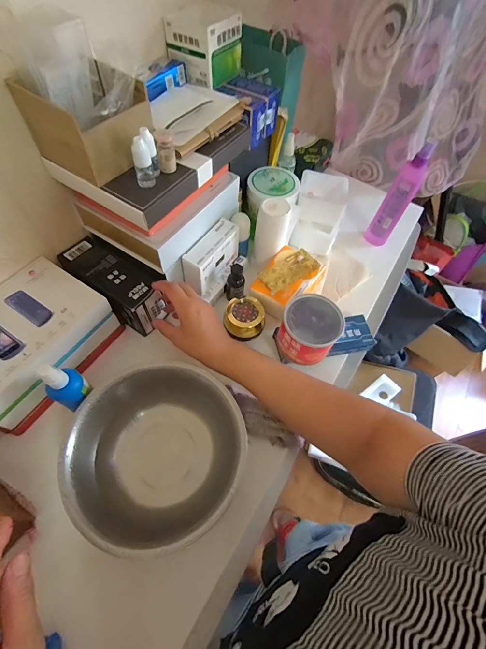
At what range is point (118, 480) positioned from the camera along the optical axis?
1.289 ft

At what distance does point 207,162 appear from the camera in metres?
0.405

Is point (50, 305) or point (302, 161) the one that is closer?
point (50, 305)

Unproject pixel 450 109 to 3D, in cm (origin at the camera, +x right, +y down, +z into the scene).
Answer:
(48.6, -50.6, 72.9)

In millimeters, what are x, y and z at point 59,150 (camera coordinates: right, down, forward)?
(-207, -197, 350)

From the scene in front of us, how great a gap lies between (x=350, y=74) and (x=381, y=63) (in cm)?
4.4

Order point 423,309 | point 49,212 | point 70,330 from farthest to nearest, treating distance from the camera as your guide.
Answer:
point 423,309 > point 49,212 > point 70,330

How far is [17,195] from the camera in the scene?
38.3 cm

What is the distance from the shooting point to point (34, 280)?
16.64 inches

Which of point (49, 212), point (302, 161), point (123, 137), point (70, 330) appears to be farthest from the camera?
point (302, 161)

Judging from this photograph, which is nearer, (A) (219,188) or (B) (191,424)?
(B) (191,424)

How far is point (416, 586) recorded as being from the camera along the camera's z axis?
0.723 ft

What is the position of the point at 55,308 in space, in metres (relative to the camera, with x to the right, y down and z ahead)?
(-0.247, -0.021, 0.408)

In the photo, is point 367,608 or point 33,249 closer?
point 367,608

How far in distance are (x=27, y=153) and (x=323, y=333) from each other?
456 mm

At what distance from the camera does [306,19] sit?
492mm

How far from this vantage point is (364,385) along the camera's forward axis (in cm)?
120.9

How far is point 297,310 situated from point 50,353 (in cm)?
35.2

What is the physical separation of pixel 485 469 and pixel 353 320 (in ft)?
0.970

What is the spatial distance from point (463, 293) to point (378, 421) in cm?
132.8

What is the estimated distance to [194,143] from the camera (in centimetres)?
40.3

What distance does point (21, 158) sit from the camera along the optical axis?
364mm

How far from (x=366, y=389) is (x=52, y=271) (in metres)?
1.115
